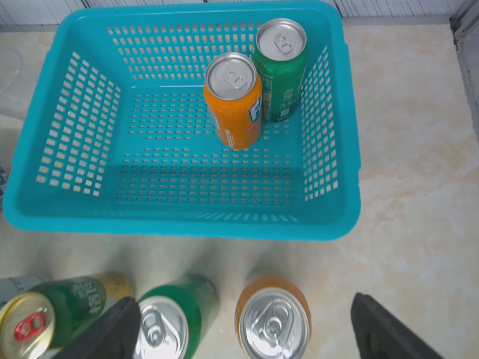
you're the gripper. is the orange can seen at x=232, y=81 less than 400mm from your fingertips? (Y/N)
=> Y
you're the gripper. is the teal basket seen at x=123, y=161 less than 600mm from your fingertips? (Y/N)
=> Y
you're the gripper. is the green can seen at x=281, y=52 less than 300mm from your fingertips? (Y/N)
=> Y
